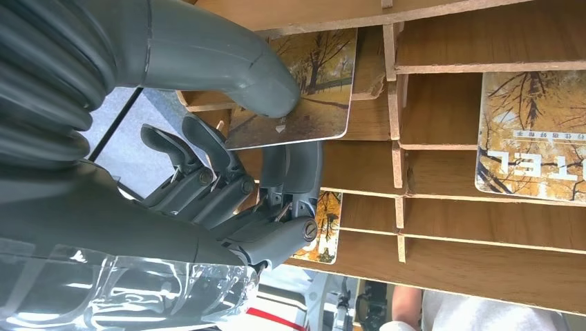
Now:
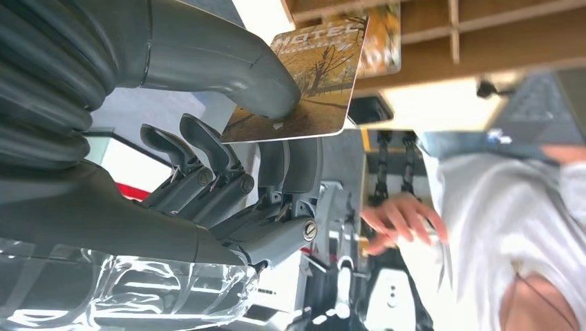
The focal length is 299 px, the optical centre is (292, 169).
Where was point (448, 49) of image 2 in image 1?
[396, 255]
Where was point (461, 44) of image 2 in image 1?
[411, 251]
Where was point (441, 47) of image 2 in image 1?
[389, 249]
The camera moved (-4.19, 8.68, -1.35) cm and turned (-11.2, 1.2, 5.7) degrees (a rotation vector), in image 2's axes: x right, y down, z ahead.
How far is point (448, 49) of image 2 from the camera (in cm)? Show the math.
Same point in image 1: (396, 255)
Lens distortion: small
Without the rotation = (396, 255) rotated by (11.2, -1.2, -5.7) degrees = (391, 184)
Parallax in y = 184 - 49 = 135 px
Pixels from centre = 184 - 169 = 15 px
Depth = (focal length × move down - pixels from centre × move ahead) / parallax = (299 × 8.68 - 15 × (-1.35)) / 135 = (2595.32 - (-20.25)) / 135 = 2615.57 / 135 = 19.4 cm
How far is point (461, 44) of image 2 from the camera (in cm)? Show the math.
Same point in image 1: (411, 251)
Lens distortion: small
Without the rotation = (411, 251) rotated by (11.2, -1.2, -5.7) degrees = (405, 179)
Parallax in y = 179 - 44 = 135 px
Pixels from centre = 179 - 169 = 10 px
Depth = (focal length × move down - pixels from centre × move ahead) / parallax = (299 × 8.68 - 10 × (-1.35)) / 135 = (2595.32 - (-13.5)) / 135 = 2608.82 / 135 = 19.3 cm
